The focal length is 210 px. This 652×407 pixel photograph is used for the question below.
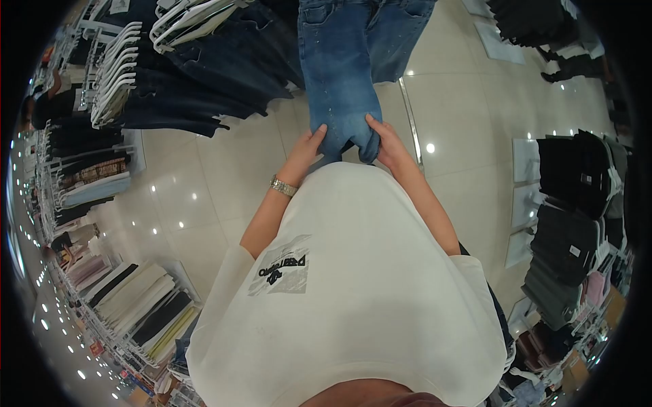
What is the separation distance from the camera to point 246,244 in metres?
0.414

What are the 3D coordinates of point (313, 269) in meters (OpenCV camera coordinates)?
(-0.014, 0.079, 0.227)

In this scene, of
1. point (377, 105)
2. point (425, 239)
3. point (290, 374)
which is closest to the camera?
point (290, 374)

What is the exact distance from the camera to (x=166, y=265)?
175.1 centimetres

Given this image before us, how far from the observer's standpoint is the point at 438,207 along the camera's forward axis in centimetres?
41.4

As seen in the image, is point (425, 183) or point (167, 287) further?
point (167, 287)

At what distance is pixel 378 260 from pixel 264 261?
156 mm

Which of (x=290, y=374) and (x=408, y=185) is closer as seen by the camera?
(x=290, y=374)

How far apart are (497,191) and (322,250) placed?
208.4cm

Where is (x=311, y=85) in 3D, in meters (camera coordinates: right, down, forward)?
(-0.038, -0.330, 0.535)

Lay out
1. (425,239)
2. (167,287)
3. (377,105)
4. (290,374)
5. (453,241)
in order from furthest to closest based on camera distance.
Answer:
(167,287), (377,105), (453,241), (425,239), (290,374)

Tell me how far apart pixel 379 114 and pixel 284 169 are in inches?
9.85

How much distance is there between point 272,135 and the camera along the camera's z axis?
149.0 centimetres

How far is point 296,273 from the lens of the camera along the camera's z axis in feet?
0.737

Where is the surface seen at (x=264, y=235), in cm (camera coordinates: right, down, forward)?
(-12.5, 7.5, 41.7)

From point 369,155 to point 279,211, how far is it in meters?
0.250

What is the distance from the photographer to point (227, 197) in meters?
1.622

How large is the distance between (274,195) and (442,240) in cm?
37.5

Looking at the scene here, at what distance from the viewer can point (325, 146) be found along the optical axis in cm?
48.2

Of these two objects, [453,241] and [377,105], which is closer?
[453,241]

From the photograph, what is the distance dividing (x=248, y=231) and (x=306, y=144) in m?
0.229

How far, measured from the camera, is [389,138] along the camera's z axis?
433 millimetres

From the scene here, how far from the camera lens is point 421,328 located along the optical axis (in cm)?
16.9
